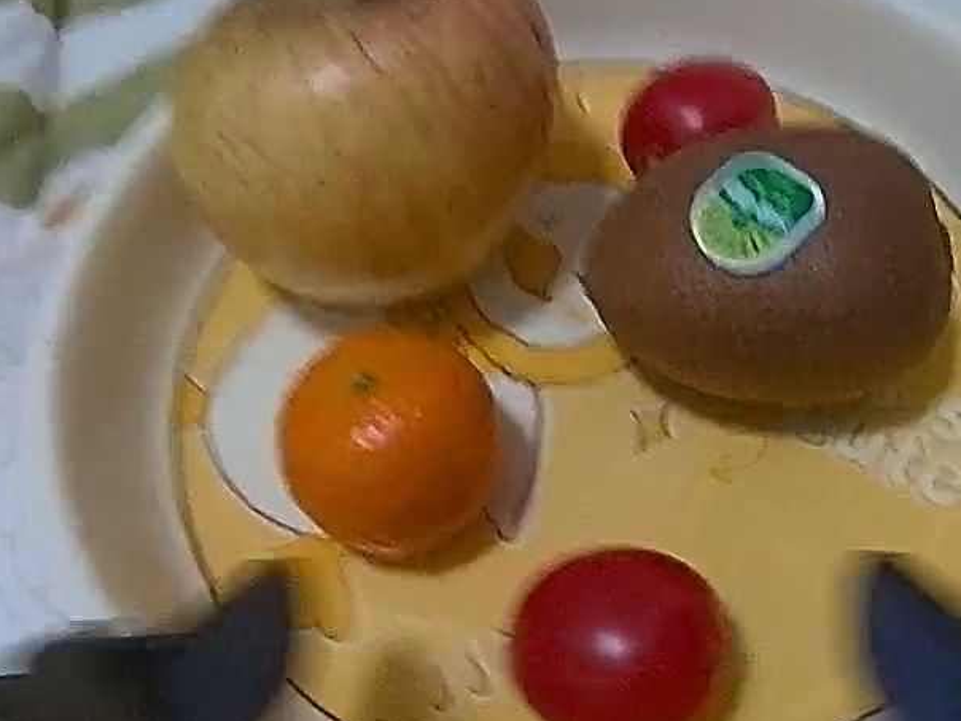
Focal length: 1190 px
### Before I do anything, I need to know how wide the small mandarin is. Give it in centimetres. Tell me briefly.
About 3.7cm, judging by the image.

### From this photo, how wide is the kiwi? Give it in centimetres. Tell me briefly.
Just about 6.3cm.

### Where along the depth axis is the apple, counting from the camera? Give it in centimetres. Answer in a sentence.
It's roughly 18.9cm from the lens.

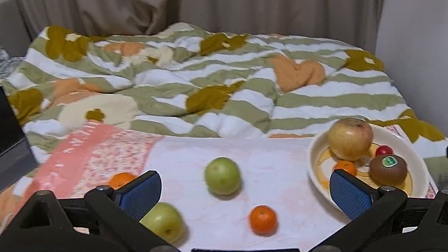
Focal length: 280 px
### Before I do anything, I need to know how wide the green fruit is. Give it in centimetres. Tell me briefly.
About 5.1cm, judging by the image.

### Where along the depth axis is the mandarin, counting from the camera? Give it in centimetres. Answer in a sentence.
It's roughly 32.1cm from the lens.

